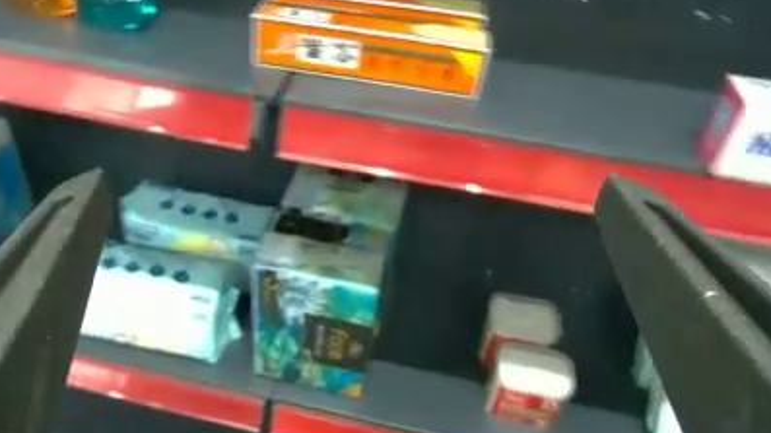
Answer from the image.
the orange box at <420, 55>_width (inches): 2.0
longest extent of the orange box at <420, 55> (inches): 7.4
